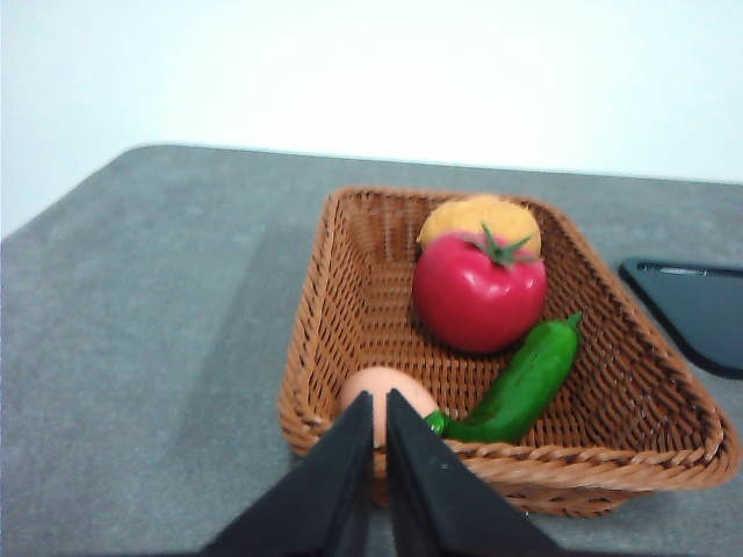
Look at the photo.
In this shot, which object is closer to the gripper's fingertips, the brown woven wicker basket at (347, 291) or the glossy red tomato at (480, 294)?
The glossy red tomato.
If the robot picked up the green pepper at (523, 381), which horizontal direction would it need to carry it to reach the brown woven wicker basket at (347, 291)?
Left.
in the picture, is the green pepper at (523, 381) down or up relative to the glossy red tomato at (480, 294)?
Down.
